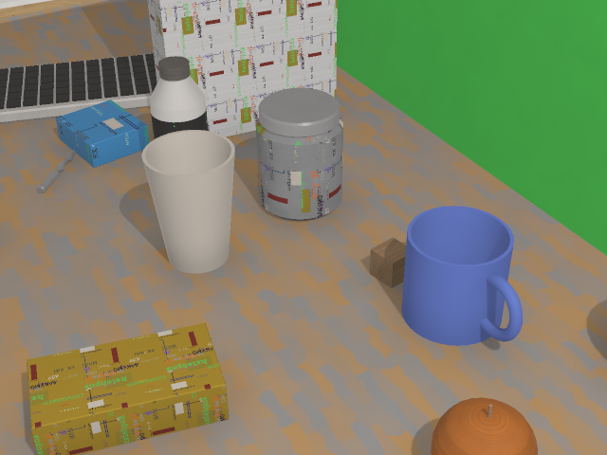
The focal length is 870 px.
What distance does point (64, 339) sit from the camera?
71.3cm

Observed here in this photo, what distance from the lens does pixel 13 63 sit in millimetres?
1163

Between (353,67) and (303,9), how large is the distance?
55.5 centimetres

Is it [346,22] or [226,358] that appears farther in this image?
[346,22]

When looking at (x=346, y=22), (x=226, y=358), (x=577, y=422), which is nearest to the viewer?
(x=577, y=422)

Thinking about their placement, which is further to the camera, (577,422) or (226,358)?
(226,358)

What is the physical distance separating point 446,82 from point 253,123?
1.279 ft

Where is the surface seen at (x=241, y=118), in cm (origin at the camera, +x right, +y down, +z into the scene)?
(-7.0, -12.4, 98.5)

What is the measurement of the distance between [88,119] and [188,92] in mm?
168

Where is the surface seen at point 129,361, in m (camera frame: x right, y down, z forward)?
(-0.128, 0.098, 0.639)

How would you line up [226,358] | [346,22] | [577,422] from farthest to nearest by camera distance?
[346,22], [226,358], [577,422]

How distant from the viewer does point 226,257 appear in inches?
31.34

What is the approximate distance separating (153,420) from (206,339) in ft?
0.242

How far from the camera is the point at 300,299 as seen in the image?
0.753m

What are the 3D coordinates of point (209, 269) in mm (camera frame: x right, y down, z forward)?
(-85, 38, 785)

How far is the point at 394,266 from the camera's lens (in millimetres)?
751

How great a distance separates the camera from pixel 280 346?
704 millimetres

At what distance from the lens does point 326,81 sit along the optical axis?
1.007 meters

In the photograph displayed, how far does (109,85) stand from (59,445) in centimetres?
56.9

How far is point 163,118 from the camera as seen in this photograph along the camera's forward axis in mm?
861

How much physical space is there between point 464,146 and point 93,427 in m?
0.812

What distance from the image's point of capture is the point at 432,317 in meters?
0.694
